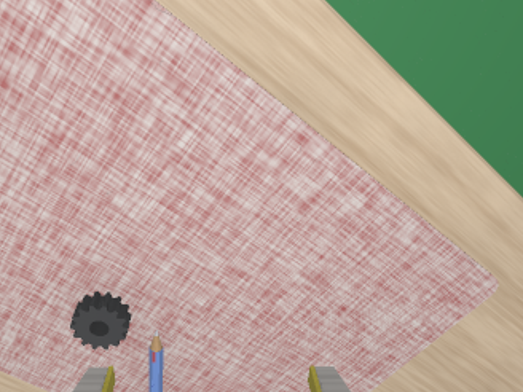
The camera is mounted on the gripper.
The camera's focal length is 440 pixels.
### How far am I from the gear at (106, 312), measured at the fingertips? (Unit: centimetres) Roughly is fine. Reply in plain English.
It's 14 cm.

